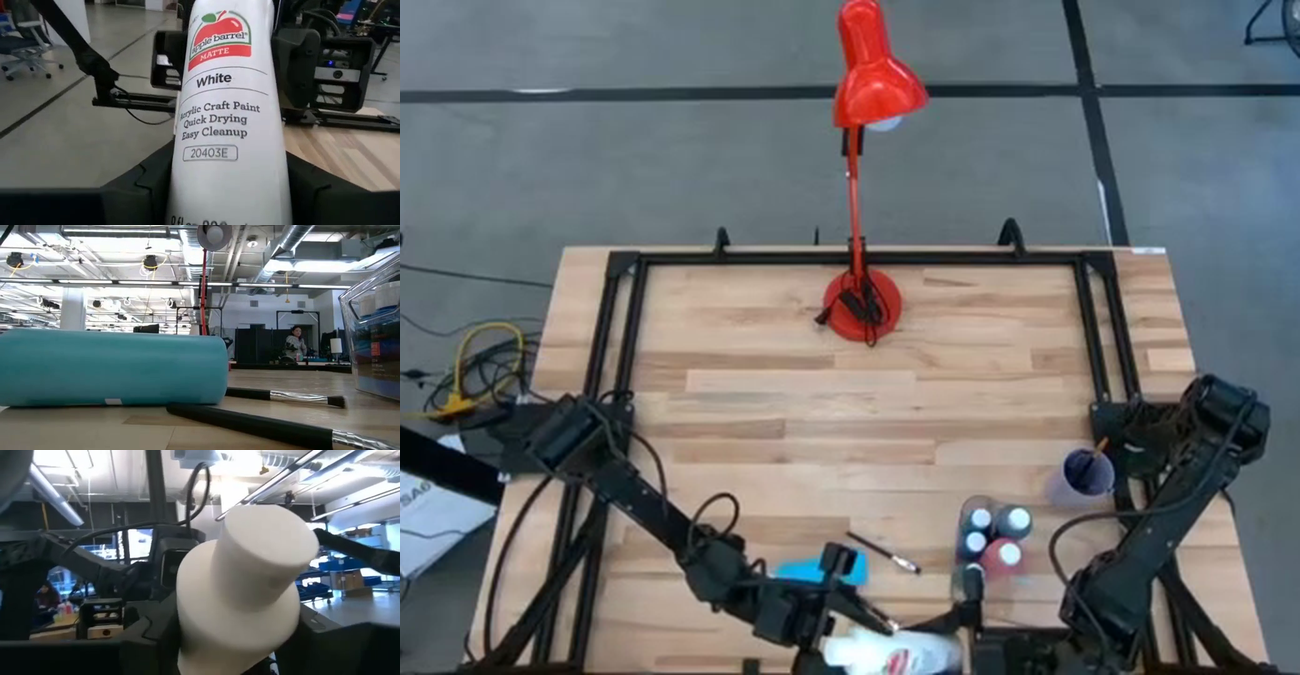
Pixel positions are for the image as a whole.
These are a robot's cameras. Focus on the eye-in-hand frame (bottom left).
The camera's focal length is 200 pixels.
Query: Tell which is farther away: the white cap at (206, 619) or pixel (68, 559).
Result: Pixel (68, 559).
Query: Which one is farther, camera-wise: pixel (44, 490) or pixel (348, 593)?
Result: Pixel (348, 593).
Query: So how far away from us is pixel (77, 492) in this picture? Give it in feet. Round it. Say it as you would aloud.
Result: Thirteen feet.
Query: Verify: pixel (385, 522) has smaller depth from the camera than pixel (231, 591).
Result: No.
Query: Estimate depth: pixel (352, 492). Give it in feet. Round it. Say it as you would aloud.
Result: Sixteen feet.
